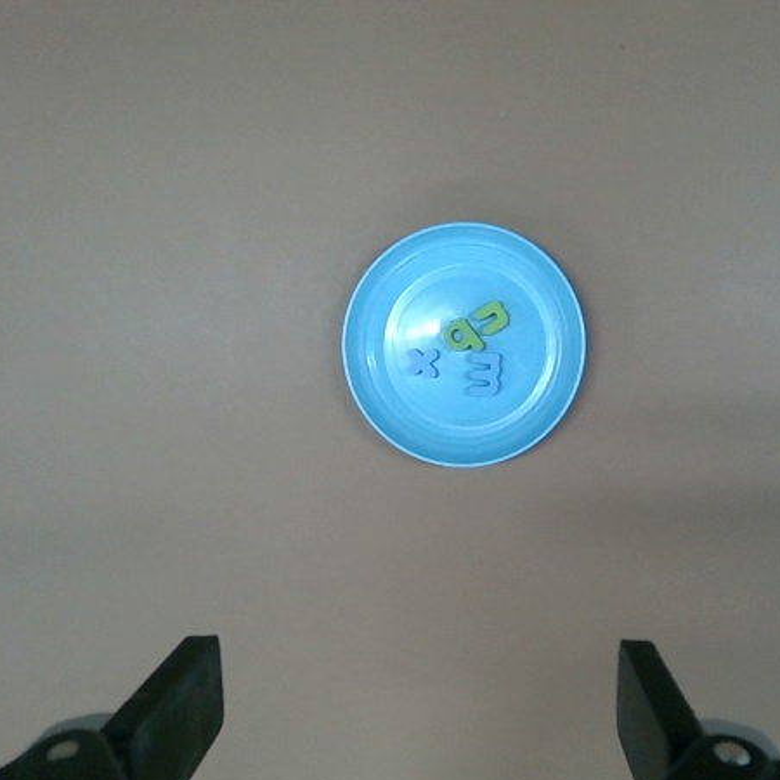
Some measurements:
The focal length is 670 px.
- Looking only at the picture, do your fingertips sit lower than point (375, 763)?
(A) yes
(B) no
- (B)
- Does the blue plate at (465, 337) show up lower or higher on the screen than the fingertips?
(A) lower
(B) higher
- (B)
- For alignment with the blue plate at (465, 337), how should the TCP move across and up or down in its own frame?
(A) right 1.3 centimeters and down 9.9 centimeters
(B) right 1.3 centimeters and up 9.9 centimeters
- (B)
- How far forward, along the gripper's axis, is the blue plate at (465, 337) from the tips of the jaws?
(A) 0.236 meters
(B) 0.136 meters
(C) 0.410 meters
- (C)
